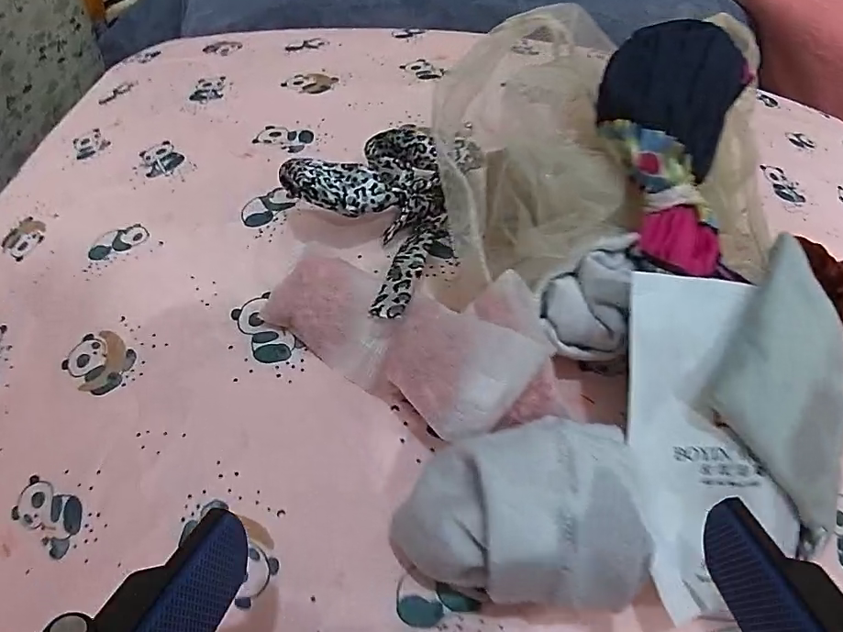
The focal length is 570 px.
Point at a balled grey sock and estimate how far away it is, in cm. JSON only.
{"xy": [526, 526], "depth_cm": 13.4}
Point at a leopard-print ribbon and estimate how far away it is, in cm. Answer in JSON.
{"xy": [379, 187], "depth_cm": 22.5}
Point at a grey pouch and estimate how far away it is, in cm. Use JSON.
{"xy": [782, 371], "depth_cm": 15.6}
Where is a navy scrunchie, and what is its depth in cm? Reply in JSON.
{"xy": [672, 86], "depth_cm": 17.8}
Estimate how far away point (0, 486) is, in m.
0.155
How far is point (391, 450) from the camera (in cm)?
18.7
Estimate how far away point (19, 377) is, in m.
0.184
